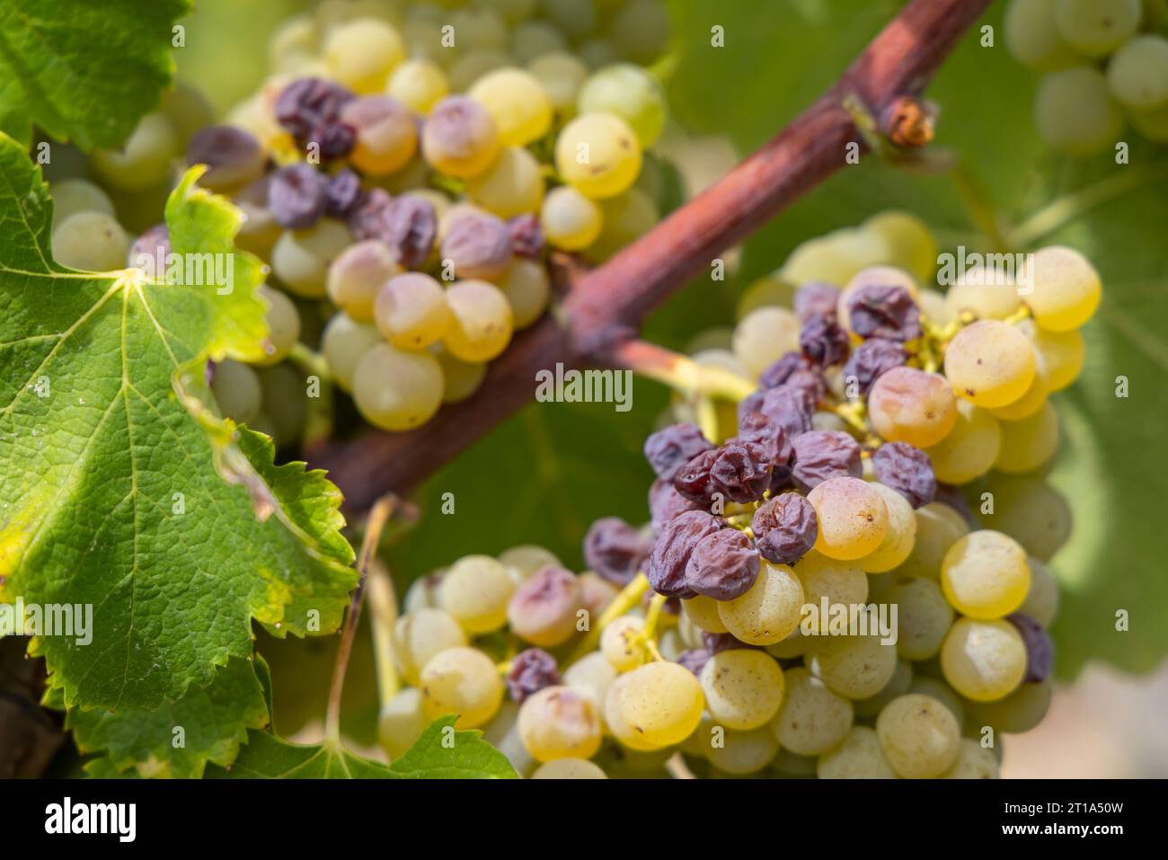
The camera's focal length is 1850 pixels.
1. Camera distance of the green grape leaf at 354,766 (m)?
0.302 m
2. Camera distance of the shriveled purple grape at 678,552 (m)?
0.273 m
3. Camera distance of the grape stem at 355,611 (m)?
0.311 m
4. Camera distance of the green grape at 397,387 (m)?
0.313 m
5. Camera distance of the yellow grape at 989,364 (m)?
0.294 m
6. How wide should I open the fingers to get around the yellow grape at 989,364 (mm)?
14 mm
